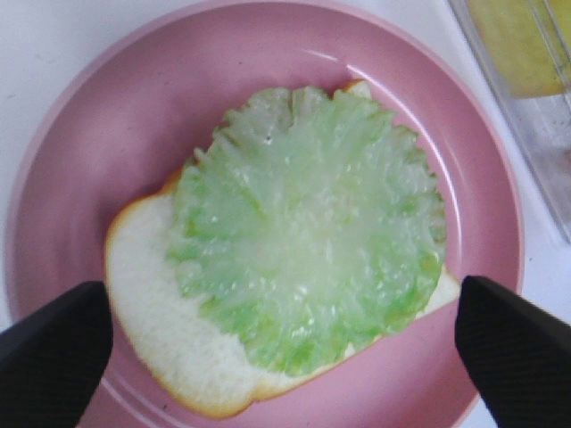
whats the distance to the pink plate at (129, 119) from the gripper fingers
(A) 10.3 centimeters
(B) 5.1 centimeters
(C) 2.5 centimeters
A

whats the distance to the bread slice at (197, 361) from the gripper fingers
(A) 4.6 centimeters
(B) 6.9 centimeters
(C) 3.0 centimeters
B

